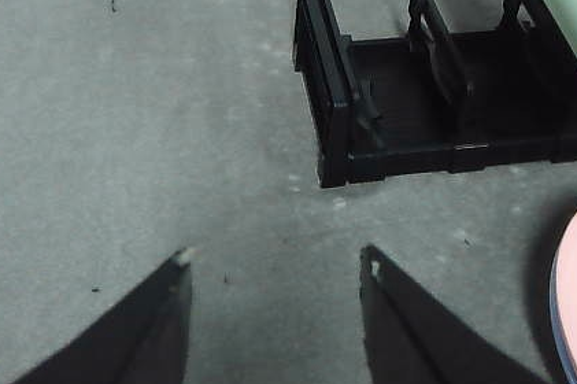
[request] Suppose you stand behind the camera facing the same way. Which shoulder, right or left, is the rack seen at 433,98 closer to?
[reply] right
[request] To bring the rack seen at 433,98 to the middle of the view, should the image content be dragged right or left?
[reply] left
